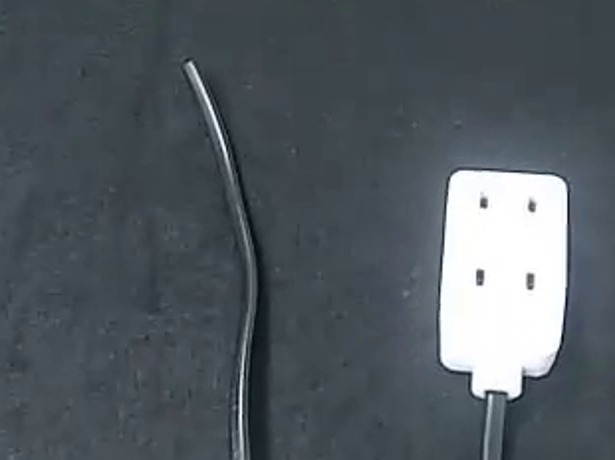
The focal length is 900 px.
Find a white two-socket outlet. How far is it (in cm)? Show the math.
Location: (502, 266)
Edge pixels: (503, 173), (503, 391)
Size in pixels = 391 - 173 = 218 px
Actual size ≈ 5.3 cm
Depth = focal length · actual size / size in pixels = 900 · 5.3 / 218 = 21.9 cm
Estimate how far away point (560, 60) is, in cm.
26.0
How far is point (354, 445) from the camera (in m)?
0.212
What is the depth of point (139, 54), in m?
0.261
